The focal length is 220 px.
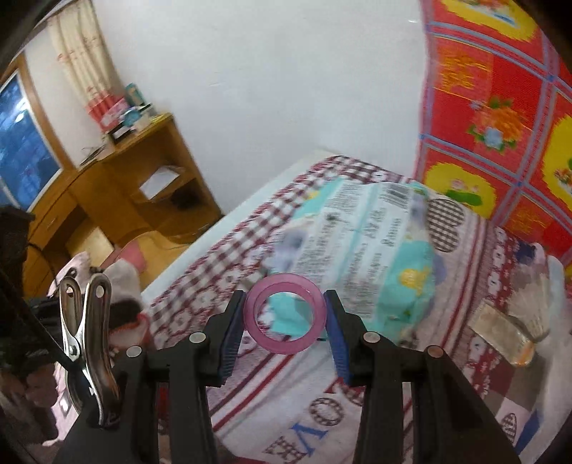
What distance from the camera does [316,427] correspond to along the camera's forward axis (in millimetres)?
134

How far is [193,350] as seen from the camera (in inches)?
2.65

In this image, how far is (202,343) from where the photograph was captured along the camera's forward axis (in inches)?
2.82

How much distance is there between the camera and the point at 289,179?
1.095 feet

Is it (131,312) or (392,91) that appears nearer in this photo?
(131,312)

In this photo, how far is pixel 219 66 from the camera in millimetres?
371

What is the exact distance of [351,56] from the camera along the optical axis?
0.198 metres

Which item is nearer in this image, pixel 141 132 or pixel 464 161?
pixel 464 161

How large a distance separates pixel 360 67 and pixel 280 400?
37.7 cm

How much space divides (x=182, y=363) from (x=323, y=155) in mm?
357

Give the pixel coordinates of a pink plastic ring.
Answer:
[286,314]

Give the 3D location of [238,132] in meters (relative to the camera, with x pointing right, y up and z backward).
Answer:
(-0.129, 0.292, -0.549)

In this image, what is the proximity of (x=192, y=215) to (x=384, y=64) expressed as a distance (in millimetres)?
1460

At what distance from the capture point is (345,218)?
0.640 feet

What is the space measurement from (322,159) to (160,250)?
1543 mm

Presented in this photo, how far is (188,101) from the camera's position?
0.602m

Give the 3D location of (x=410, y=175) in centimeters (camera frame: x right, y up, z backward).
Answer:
(18.2, 9.3, -27.6)
